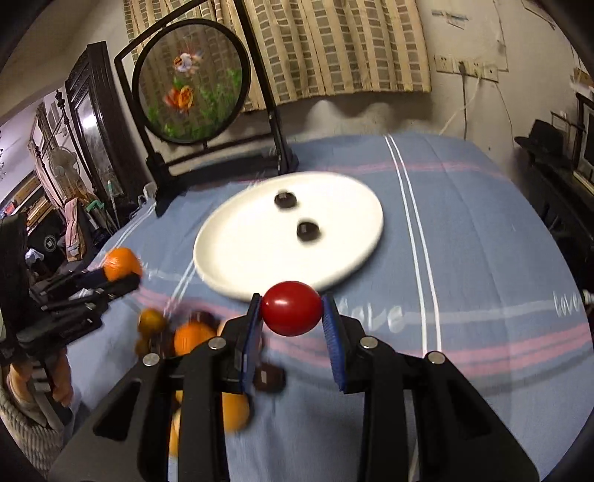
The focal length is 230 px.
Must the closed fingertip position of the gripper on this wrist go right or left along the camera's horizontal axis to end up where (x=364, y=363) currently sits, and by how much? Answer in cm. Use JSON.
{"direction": "right", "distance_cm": 2.3}

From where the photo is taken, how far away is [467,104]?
2.130ft

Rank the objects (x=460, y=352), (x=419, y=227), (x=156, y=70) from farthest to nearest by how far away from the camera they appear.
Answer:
1. (x=156, y=70)
2. (x=419, y=227)
3. (x=460, y=352)

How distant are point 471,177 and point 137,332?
1.893 ft

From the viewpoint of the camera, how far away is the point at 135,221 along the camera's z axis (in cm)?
51.5

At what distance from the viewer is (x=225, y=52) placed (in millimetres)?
305

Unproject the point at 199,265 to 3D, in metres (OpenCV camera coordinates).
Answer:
(-0.118, 0.029, 0.267)

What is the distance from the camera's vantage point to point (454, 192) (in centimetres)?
28.1

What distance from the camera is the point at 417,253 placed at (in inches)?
9.03

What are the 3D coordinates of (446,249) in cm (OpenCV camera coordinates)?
(17.2, 0.9, 21.8)

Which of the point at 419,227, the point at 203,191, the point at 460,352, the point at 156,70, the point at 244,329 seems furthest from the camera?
the point at 203,191

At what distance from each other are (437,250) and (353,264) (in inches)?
4.18

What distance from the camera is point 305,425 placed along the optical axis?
137mm

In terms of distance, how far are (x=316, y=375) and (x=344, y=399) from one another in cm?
3.4

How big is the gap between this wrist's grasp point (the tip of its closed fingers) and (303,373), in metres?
0.088

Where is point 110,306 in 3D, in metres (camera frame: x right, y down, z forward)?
(-0.316, 0.111, 0.287)

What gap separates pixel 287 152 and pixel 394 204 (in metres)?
0.256

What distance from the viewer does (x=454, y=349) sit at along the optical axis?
0.142 meters

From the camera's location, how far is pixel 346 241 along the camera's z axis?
275 mm

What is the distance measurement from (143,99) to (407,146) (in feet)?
2.022

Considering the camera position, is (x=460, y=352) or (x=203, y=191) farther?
(x=203, y=191)

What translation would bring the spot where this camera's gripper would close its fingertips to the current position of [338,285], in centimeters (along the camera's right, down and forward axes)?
(4.5, 1.0, 10.7)

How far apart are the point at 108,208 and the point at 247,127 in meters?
1.402

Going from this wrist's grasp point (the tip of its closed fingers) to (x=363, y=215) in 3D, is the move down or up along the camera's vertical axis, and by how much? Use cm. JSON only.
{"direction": "up", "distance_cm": 7.1}

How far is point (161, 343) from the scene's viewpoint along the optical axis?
0.202 metres

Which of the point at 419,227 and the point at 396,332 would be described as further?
the point at 419,227

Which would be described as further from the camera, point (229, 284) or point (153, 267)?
point (153, 267)
